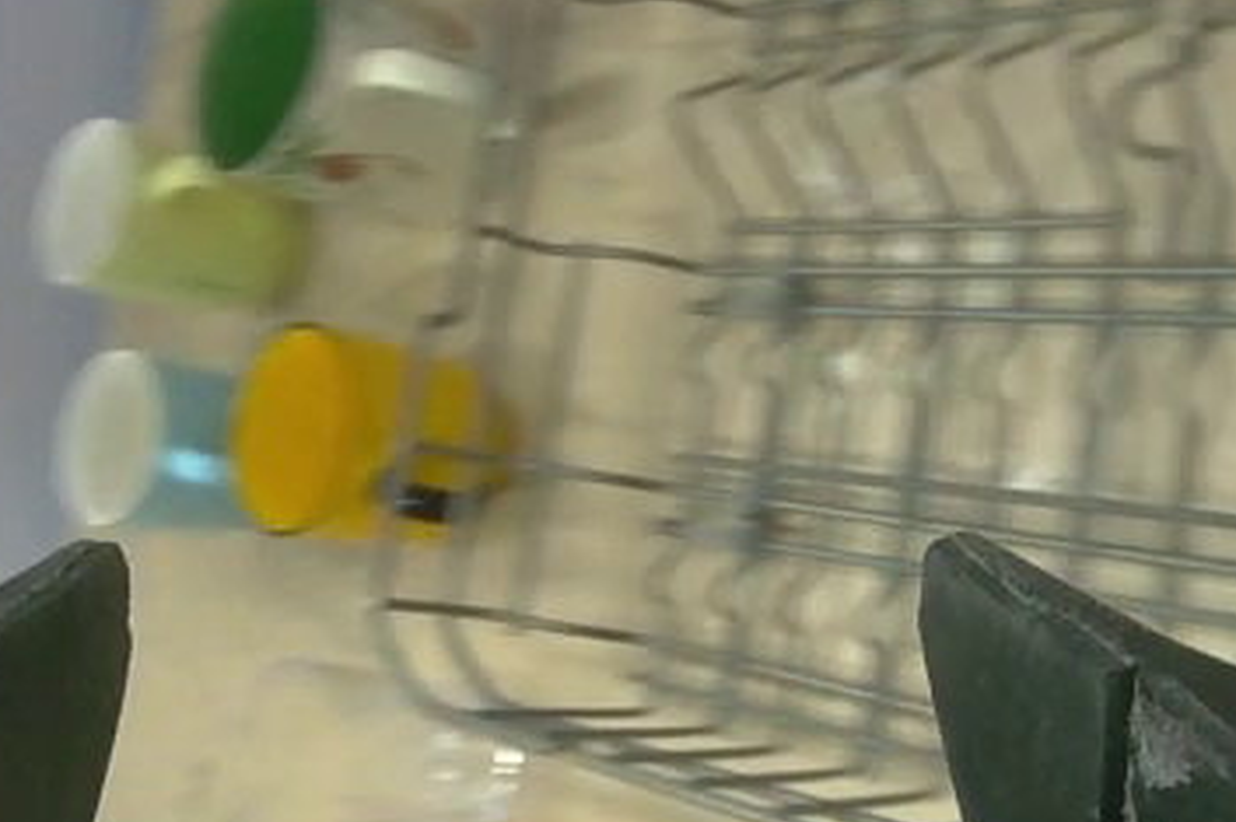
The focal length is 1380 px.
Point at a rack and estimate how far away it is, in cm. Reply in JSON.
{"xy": [1062, 22], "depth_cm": 44.1}
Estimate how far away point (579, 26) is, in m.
0.604
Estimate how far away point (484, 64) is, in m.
0.606
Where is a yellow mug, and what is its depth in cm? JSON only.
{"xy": [316, 407], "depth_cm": 55.5}
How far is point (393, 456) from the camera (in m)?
0.546
